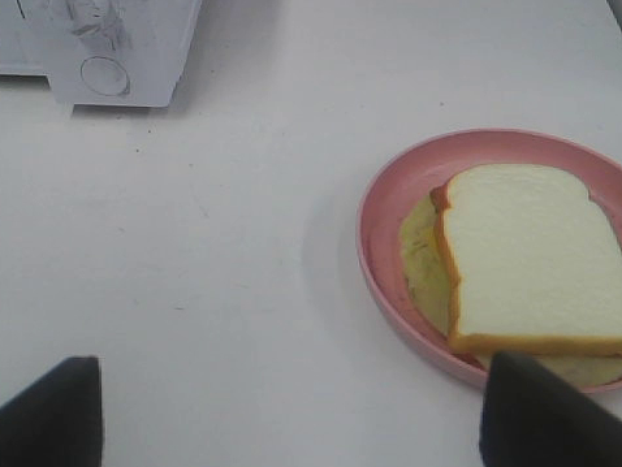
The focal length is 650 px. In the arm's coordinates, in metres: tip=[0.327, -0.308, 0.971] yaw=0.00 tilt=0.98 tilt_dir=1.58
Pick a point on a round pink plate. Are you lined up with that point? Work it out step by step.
Round pink plate: pixel (387, 200)
Spot straight below the gripper: below the picture
Gap right in the picture ≈ 0.071 m
Gap up in the picture ≈ 0.235 m
Picture right, in the arm's axes = (cos(yaw), sin(yaw)) = (cos(0.00), sin(0.00)) = (1.000, 0.000)
Picture up, in the arm's axes = (-sin(yaw), cos(yaw)) = (0.000, 1.000)
Move = gap right × picture right + gap up × picture up = 0.071 × (1.000, 0.000) + 0.235 × (0.000, 1.000) = (0.071, 0.235) m
Target = tip + move = (0.327, -0.308) + (0.071, 0.235) = (0.398, -0.073) m
Distance to move = √(0.071² + 0.235²) = 0.245 m
Lined up (within 0.02 m)? 0.245 ≥ 0.02, so no
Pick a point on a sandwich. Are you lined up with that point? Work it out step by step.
Sandwich: pixel (539, 262)
Spot straight below the gripper: below the picture
Gap right in the picture ≈ 0.145 m
Gap up in the picture ≈ 0.156 m
Picture right, in the arm's axes = (cos(yaw), sin(yaw)) = (cos(0.00), sin(0.00)) = (1.000, 0.000)
Picture up, in the arm's axes = (-sin(yaw), cos(yaw)) = (0.000, 1.000)
Move = gap right × picture right + gap up × picture up = 0.145 × (1.000, 0.000) + 0.156 × (0.000, 1.000) = (0.145, 0.156) m
Target = tip + move = (0.327, -0.308) + (0.145, 0.156) = (0.472, -0.152) m
Distance to move = √(0.145² + 0.156²) = 0.213 m
Lined up (within 0.02 m)? 0.213 ≥ 0.02, so no
